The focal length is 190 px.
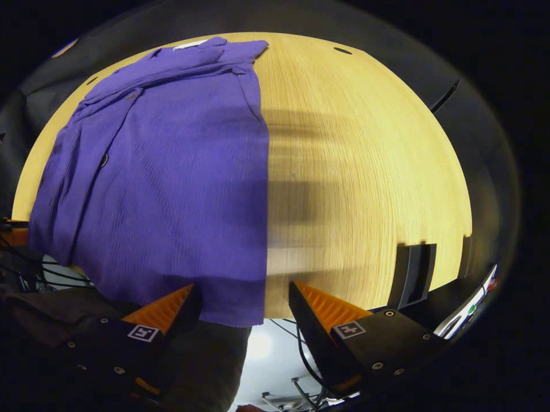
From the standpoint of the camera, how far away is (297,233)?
147mm

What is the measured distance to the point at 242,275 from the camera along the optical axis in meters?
0.13

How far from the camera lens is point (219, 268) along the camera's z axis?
0.13 m

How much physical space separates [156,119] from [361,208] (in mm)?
240

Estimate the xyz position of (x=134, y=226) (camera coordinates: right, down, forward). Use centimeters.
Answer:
(-12.2, 2.0, 12.6)

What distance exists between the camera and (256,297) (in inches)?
5.14

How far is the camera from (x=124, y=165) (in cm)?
13.6

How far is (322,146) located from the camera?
0.17 meters

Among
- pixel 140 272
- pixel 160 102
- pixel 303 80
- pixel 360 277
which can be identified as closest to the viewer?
pixel 140 272

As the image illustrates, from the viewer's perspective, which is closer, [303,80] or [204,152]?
[204,152]

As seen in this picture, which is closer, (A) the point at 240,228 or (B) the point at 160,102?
(A) the point at 240,228

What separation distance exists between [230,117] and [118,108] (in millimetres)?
176

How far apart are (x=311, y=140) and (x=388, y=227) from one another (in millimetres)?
124

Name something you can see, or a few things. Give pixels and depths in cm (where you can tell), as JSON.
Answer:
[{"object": "table", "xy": [366, 171], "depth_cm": 17.1}, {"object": "dark bracket-like fitting", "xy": [414, 273]}, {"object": "person", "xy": [211, 360]}]

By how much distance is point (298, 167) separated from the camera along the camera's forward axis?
162 mm

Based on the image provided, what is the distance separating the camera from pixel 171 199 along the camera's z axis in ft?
0.45

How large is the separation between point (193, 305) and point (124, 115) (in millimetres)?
262

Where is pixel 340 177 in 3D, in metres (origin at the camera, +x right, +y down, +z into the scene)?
(0.063, -0.030, 0.165)
